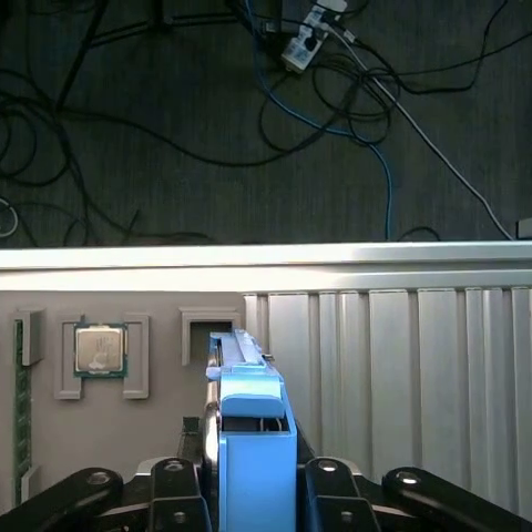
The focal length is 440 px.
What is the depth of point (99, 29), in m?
1.116
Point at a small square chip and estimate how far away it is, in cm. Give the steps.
Pixel: (100, 344)
Edges: (99, 325), (99, 376)
Size in the image = 376 - 325 = 51 px
Actual size ~ 3.6 cm
Distance = focal length * actual size / size in the image = 440 * 3.6 / 51 = 31.1 cm
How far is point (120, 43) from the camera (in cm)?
111.7
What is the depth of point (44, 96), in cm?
110.9
